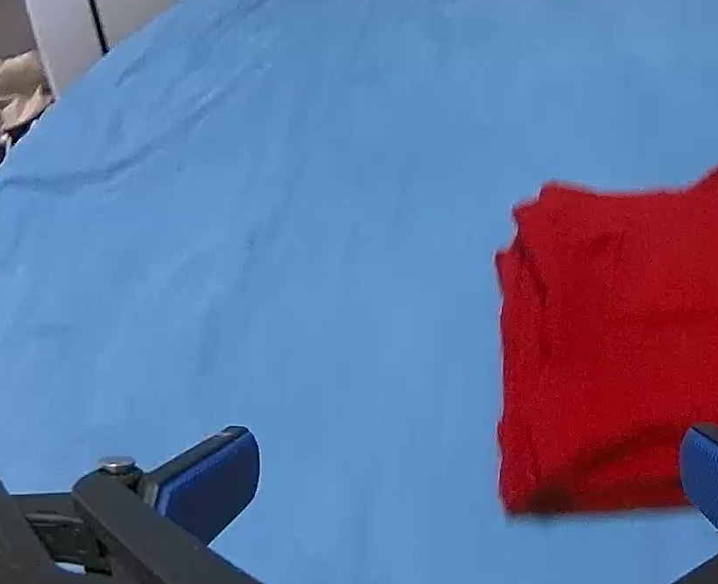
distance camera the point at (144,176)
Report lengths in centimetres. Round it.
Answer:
Somewhere near 66 centimetres.
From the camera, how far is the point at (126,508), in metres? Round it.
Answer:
That's 0.09 metres.
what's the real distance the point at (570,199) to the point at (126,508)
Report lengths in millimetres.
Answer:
approx 457 millimetres
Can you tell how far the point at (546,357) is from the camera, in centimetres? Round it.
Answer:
Approximately 37 centimetres.
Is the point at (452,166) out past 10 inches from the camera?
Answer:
Yes.
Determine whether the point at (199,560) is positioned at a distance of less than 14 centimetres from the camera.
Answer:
Yes.
